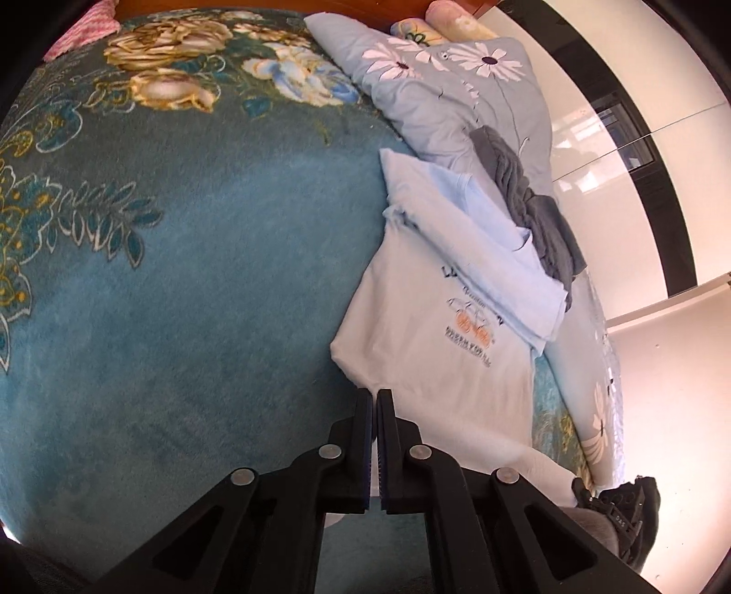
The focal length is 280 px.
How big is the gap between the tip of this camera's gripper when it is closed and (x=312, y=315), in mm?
91

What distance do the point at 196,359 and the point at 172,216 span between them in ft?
0.337

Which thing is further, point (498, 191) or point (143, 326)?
point (498, 191)

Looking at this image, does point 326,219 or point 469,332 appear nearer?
point 326,219

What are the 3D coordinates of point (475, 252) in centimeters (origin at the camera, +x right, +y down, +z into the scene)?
(13.8, -9.0, 34.2)

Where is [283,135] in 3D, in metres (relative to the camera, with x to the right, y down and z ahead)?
(-0.089, -0.192, 0.234)

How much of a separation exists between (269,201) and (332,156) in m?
0.111

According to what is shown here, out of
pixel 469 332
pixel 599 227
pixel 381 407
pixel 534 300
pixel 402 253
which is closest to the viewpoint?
pixel 381 407

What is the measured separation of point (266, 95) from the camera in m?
0.236

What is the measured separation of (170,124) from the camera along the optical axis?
0.157 meters

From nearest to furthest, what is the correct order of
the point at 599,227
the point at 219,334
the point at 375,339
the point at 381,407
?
the point at 381,407 < the point at 219,334 < the point at 375,339 < the point at 599,227

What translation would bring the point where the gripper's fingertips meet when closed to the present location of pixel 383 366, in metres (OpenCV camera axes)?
(0.011, 0.002, 0.092)

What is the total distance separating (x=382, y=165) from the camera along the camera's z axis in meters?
0.306

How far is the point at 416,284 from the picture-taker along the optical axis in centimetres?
28.3

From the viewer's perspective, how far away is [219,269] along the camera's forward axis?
0.166 metres

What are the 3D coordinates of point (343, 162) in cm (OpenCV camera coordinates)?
(-2.9, -17.5, 27.3)

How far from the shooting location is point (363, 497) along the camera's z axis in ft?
0.211

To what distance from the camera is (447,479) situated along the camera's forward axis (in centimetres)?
6.3

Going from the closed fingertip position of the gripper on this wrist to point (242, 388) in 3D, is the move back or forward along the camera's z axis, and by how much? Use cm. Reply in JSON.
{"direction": "forward", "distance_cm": 2.6}

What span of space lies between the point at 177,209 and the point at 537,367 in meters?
0.533

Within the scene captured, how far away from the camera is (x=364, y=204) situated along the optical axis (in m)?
0.273

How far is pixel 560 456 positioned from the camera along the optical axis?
0.418m

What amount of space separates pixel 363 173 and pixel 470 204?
0.173m

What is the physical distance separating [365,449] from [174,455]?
0.397 ft

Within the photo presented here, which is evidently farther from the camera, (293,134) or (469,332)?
(469,332)

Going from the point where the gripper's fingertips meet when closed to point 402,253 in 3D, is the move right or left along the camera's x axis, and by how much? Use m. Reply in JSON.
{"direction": "right", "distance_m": 0.033}

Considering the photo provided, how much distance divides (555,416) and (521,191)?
1.497ft
